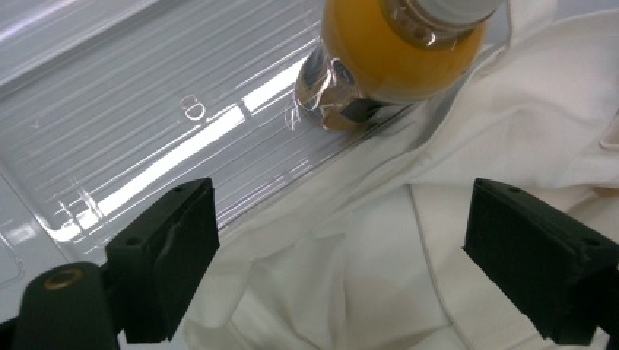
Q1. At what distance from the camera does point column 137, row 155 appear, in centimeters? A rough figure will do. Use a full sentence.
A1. The distance from the camera to point column 137, row 155 is 22 centimeters.

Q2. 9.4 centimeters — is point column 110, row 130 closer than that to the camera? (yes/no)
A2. No

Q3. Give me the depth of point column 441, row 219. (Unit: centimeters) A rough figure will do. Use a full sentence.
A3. Looking through the camera, point column 441, row 219 is about 25 centimeters away.

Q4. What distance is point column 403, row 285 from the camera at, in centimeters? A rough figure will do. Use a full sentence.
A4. From the lens, point column 403, row 285 is about 25 centimeters away.

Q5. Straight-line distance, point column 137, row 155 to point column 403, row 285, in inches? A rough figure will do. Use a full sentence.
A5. The segment joining point column 137, row 155 and point column 403, row 285 has a length of 9 inches.

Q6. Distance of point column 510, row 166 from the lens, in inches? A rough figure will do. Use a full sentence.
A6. In camera coordinates, point column 510, row 166 has a depth of 7 inches.

